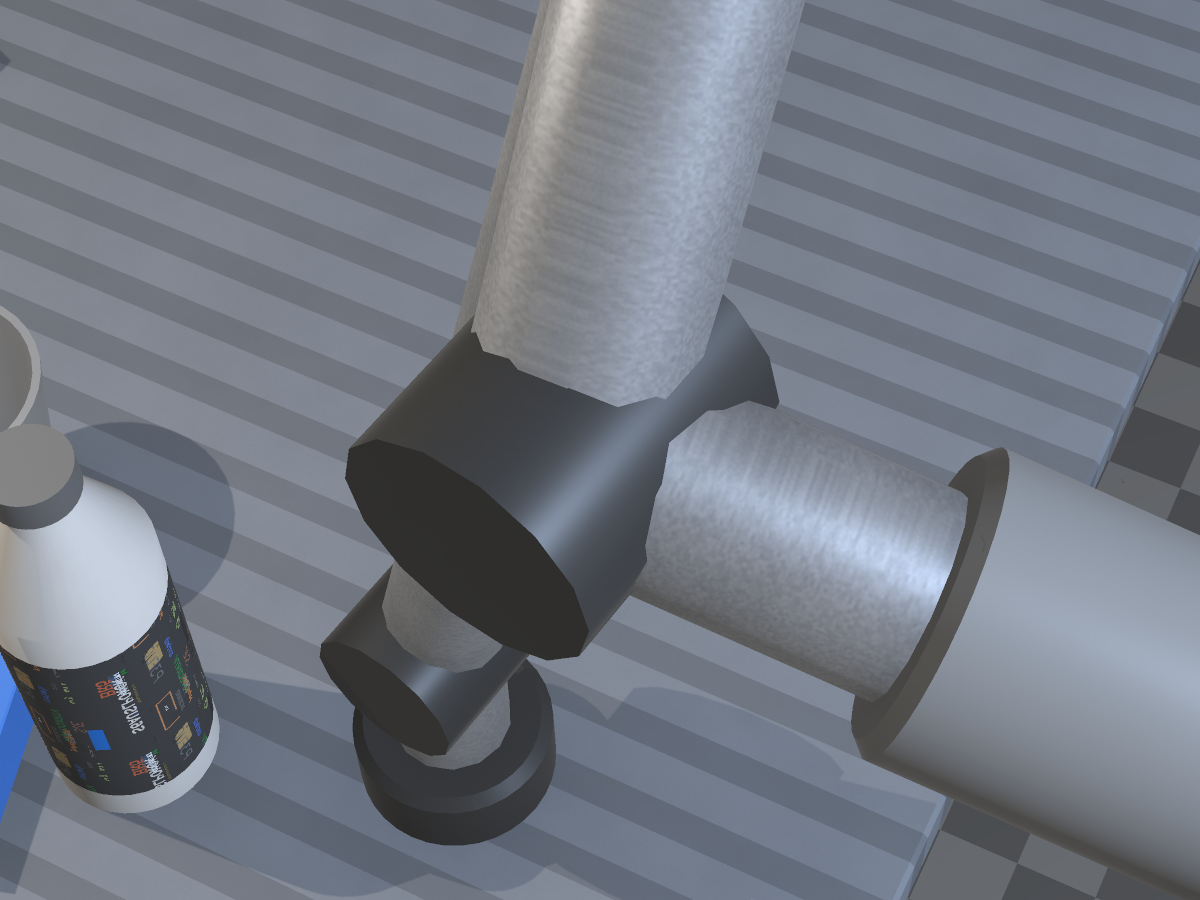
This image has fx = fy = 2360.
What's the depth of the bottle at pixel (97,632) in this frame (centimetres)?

around 74.3 centimeters

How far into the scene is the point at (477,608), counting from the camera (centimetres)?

around 42.7 centimeters

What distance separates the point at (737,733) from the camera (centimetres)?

around 86.0 centimeters

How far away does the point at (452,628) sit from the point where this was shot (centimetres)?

around 71.6 centimeters

